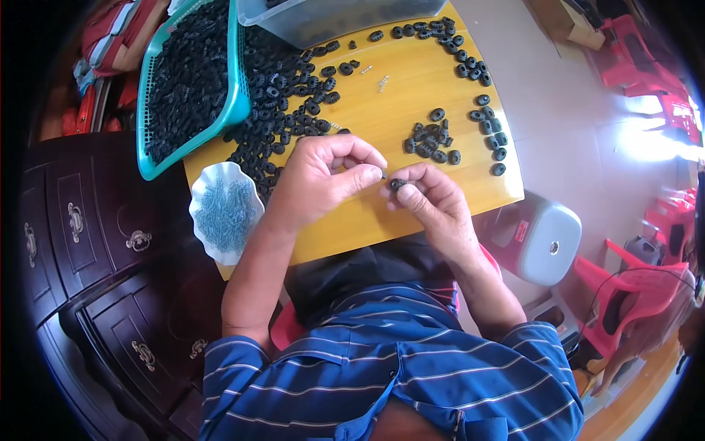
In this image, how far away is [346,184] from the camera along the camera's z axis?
0.207m

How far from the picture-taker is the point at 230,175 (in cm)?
32.9

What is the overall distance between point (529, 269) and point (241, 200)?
73.8 cm

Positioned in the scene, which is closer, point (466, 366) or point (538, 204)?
point (466, 366)

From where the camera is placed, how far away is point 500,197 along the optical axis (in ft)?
1.010

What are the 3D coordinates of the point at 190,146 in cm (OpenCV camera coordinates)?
(-25.5, -10.7, 23.7)

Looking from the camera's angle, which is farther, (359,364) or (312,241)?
(312,241)

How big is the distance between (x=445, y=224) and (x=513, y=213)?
0.544m

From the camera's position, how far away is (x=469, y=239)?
23.5cm

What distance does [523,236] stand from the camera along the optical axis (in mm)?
533

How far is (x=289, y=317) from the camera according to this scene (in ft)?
1.554

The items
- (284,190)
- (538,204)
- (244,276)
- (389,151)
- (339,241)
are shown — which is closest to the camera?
(284,190)

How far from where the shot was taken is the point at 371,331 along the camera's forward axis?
1.036ft

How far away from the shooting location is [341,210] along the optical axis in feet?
1.131

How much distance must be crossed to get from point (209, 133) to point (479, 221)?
0.873 m

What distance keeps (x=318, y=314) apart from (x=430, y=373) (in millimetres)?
302

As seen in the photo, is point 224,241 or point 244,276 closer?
point 244,276

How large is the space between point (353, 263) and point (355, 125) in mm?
239

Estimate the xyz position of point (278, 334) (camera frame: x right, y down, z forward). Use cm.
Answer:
(-19.9, 24.9, 43.0)

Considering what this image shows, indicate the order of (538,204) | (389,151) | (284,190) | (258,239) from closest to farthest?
(284,190) < (258,239) < (389,151) < (538,204)

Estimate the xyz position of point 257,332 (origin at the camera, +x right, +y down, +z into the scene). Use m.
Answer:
(-0.176, 0.177, 0.300)

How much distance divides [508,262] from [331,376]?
606mm

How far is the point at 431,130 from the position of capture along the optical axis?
28.8 centimetres
